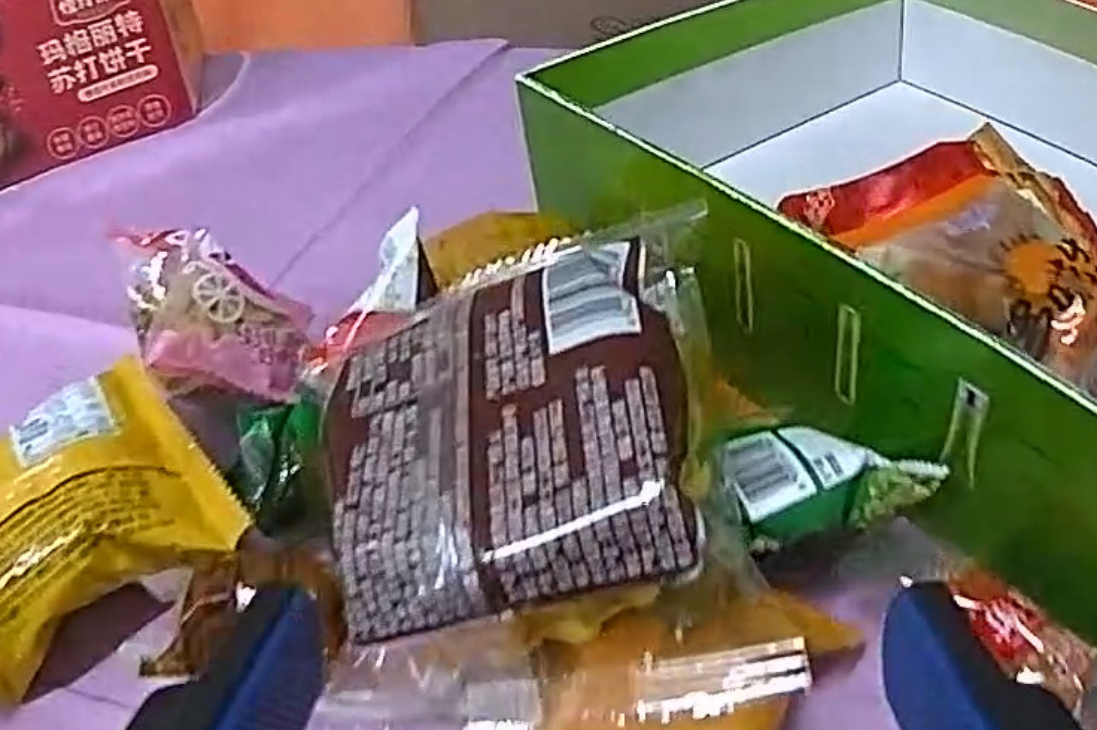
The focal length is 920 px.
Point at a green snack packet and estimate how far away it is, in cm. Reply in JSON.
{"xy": [799, 478], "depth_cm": 18.9}
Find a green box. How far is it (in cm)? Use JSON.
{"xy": [741, 103], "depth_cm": 36.0}
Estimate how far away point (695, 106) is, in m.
0.345
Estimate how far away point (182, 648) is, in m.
0.190
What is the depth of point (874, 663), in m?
0.195
